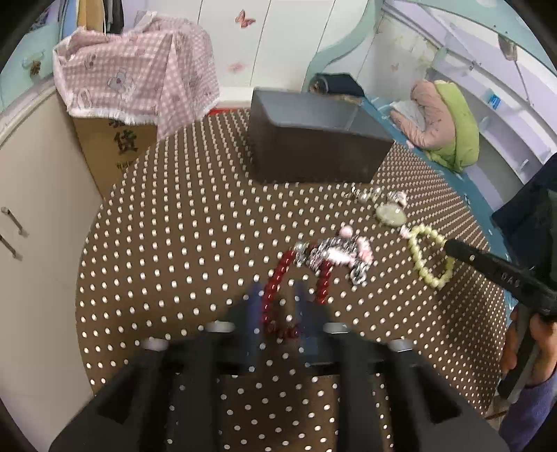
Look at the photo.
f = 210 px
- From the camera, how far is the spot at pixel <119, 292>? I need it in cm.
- 12.2 centimetres.
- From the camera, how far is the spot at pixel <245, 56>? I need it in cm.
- 102.3 centimetres.
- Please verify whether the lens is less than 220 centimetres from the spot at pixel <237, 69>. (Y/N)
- Y.
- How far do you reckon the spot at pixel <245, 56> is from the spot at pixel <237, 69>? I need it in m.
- 0.111 metres.
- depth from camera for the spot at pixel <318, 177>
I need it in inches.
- 8.6 inches.
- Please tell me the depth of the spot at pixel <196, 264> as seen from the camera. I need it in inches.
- 5.9 inches.
